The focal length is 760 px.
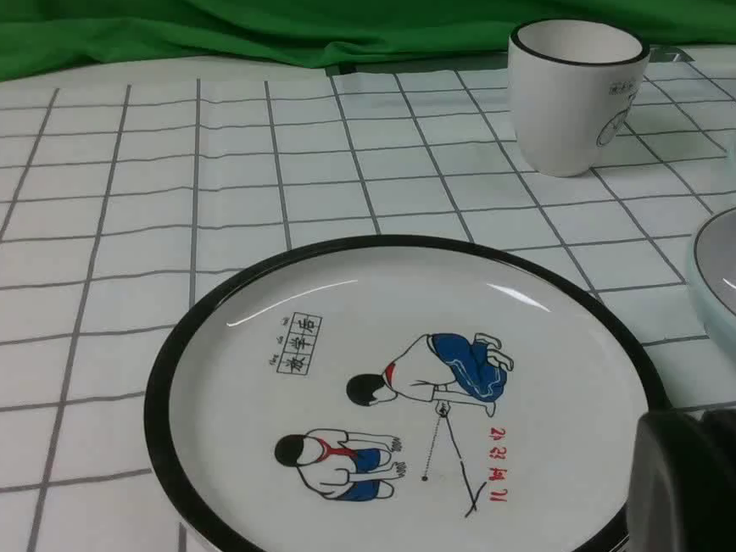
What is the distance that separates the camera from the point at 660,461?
0.327 feet

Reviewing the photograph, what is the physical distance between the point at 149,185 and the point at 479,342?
0.738 ft

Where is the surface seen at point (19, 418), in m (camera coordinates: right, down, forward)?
(-0.133, 0.055, 0.301)

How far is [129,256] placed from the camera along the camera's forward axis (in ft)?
1.277

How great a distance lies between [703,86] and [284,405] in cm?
45.4

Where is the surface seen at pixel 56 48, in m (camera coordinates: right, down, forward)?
(-0.227, -0.166, 0.573)

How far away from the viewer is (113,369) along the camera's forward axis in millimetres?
324

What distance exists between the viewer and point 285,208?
0.430 metres

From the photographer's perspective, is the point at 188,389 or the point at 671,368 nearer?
the point at 188,389

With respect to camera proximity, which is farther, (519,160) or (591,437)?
(519,160)

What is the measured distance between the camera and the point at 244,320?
0.334 metres

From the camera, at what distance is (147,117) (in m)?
0.520

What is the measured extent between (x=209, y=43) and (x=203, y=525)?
453 mm

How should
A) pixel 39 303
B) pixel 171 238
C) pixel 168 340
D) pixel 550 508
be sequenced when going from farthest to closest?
1. pixel 171 238
2. pixel 39 303
3. pixel 168 340
4. pixel 550 508

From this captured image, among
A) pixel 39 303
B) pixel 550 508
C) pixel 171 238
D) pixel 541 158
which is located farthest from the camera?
pixel 541 158

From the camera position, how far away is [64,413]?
0.304 meters

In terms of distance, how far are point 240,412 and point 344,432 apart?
0.134 ft

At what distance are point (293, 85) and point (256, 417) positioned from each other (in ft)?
1.114

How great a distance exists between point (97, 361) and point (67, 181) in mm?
162

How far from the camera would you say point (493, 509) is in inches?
10.30

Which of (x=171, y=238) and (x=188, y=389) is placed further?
(x=171, y=238)

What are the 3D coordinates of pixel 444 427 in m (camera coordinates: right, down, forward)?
(0.029, 0.058, 0.292)

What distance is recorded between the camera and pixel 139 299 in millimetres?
361
